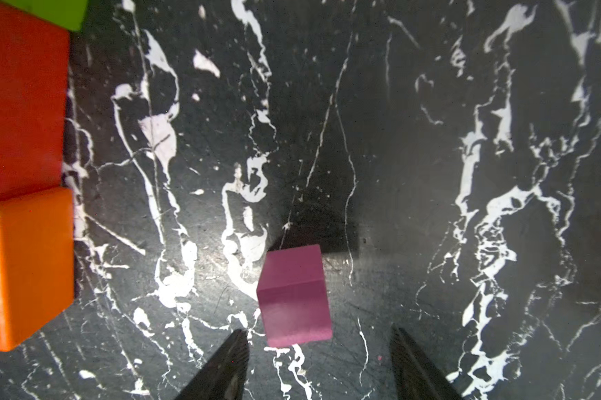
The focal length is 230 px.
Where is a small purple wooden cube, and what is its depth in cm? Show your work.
Pixel: (292, 297)
Opposite edges: (258, 302), (326, 291)
Size in the image = sqrt((326 - 258)**2 + (302 - 291)**2) = 69 px
Actual size ~ 2.8 cm
Depth = focal length * actual size / size in the image = 230 * 2.8 / 69 = 9.3 cm
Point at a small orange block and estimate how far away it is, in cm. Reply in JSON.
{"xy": [49, 257], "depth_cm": 10.2}
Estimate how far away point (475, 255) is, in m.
0.133
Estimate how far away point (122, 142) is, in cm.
10.1
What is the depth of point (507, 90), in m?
0.107
